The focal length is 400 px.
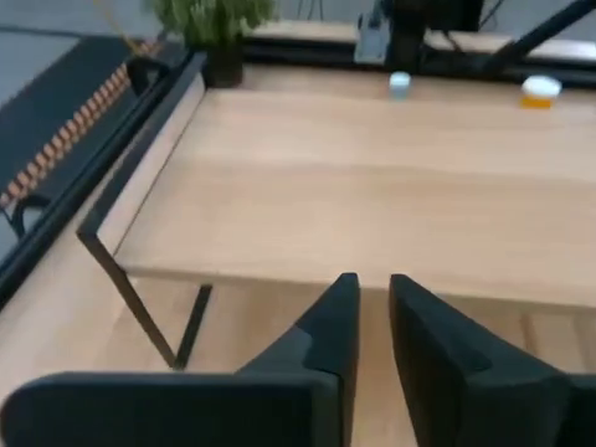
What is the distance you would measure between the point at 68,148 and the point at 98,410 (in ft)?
7.352

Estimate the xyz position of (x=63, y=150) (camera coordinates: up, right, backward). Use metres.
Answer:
(0.338, -1.083, -1.967)

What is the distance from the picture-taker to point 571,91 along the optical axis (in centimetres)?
60.9

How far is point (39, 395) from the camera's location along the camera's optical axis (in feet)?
0.124

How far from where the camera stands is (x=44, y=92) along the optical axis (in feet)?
7.704

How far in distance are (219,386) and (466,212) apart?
0.257 metres

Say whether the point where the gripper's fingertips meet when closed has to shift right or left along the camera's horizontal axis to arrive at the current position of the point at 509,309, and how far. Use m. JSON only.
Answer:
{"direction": "right", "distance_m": 0.101}

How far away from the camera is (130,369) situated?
360mm

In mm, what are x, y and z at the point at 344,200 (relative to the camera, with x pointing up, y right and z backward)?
(16, 32, -275)

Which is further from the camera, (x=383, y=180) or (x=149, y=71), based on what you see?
(x=149, y=71)

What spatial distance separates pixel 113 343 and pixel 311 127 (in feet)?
0.860

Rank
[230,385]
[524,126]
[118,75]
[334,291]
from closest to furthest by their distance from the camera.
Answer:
[230,385] < [334,291] < [524,126] < [118,75]

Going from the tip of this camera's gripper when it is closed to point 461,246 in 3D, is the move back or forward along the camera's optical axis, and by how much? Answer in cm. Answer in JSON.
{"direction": "forward", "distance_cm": 13.5}

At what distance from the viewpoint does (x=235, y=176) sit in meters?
0.298

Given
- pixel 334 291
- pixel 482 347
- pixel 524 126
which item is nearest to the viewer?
pixel 482 347

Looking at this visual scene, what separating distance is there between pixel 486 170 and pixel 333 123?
12.8 cm

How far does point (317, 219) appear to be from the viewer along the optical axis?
10.45 inches

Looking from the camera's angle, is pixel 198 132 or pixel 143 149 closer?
pixel 143 149

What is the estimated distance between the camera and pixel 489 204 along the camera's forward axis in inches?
10.44

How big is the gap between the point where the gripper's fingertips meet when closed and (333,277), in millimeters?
127

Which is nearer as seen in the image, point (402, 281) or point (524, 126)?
point (402, 281)

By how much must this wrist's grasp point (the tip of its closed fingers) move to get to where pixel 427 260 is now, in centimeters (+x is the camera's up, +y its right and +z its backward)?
(-0.2, 5.9, -13.0)

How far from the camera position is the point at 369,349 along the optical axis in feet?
1.166

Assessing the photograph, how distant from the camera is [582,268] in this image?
22.6 cm

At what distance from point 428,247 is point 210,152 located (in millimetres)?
180

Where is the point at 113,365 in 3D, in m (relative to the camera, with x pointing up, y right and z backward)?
(-0.124, -0.160, -0.363)

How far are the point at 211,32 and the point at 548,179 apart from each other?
454 millimetres
